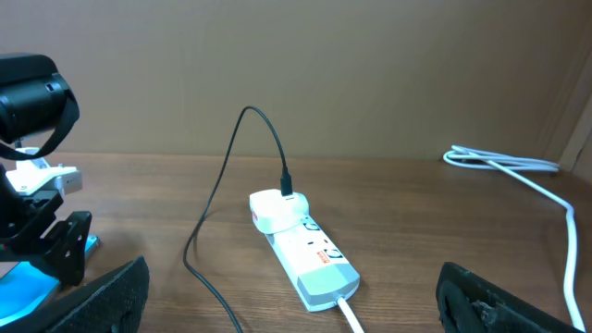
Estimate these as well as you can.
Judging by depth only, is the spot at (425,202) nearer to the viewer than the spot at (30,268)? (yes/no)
No.
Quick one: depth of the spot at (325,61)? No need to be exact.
Around 0.57 m.
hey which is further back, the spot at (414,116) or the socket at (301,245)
The spot at (414,116).
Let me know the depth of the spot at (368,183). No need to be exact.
Around 0.55 m.
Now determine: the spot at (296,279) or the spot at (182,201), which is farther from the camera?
The spot at (182,201).
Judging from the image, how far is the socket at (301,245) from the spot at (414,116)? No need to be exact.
Around 0.40 m.
